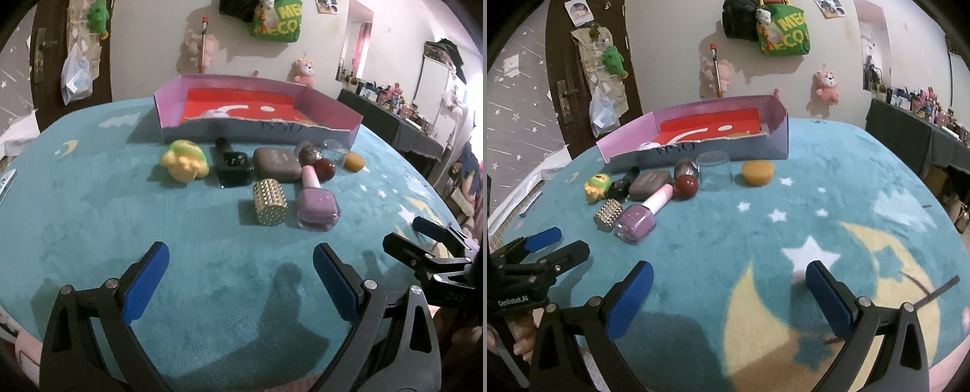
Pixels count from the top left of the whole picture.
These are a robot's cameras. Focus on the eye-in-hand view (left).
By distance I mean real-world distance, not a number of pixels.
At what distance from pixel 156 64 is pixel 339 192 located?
1.354 meters

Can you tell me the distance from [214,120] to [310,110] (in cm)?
30.2

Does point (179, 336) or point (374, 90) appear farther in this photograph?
point (374, 90)

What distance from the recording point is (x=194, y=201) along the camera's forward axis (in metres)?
0.159

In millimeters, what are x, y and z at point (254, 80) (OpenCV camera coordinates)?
(34, -261, 378)

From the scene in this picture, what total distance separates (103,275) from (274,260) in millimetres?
123

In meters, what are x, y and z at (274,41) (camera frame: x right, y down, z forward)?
(0.228, -0.992, 0.906)

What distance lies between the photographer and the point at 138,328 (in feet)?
0.247

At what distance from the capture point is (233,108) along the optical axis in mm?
365

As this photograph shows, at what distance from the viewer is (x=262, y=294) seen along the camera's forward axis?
105 millimetres

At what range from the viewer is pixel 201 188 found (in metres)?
0.171

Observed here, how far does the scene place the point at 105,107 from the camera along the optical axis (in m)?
0.370

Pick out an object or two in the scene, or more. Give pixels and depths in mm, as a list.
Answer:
- purple nail polish [317, 203]: 145 mm
- grey compact [276, 164]: 185 mm
- dark bottle [232, 166]: 171 mm
- yellow-green toy [183, 161]: 152 mm
- pink-walled tray [256, 133]: 234 mm
- dark red ball [324, 168]: 194 mm

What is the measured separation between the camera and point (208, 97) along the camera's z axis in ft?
1.230

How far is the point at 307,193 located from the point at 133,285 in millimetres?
143

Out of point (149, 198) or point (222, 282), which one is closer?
point (222, 282)

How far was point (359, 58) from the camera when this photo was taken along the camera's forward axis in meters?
1.051

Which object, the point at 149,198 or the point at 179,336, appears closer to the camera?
the point at 179,336
